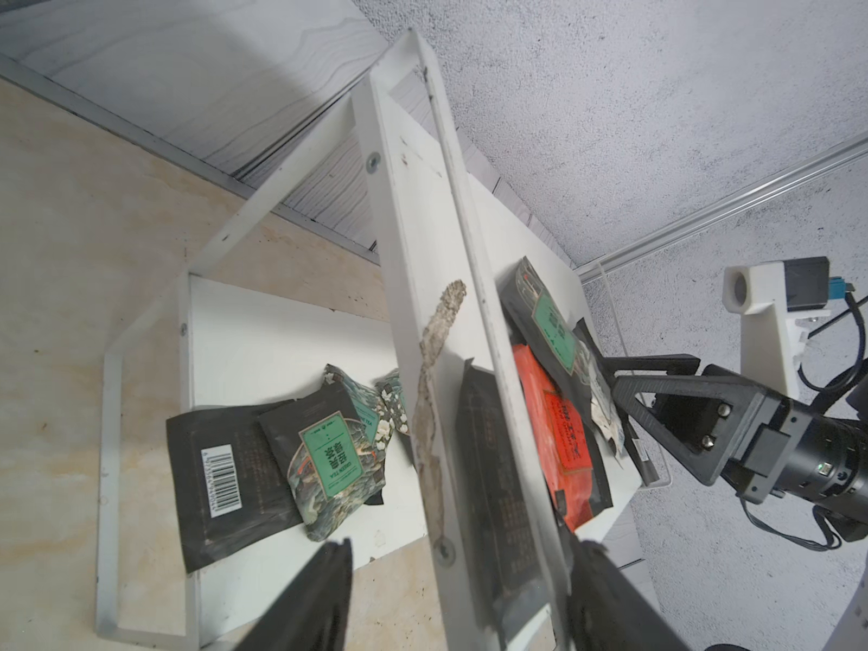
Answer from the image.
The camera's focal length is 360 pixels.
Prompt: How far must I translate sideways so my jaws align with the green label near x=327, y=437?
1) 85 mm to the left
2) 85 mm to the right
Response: 1

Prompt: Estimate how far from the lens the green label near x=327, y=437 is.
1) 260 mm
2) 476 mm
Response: 1

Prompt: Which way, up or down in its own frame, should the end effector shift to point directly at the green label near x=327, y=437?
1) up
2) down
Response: 2

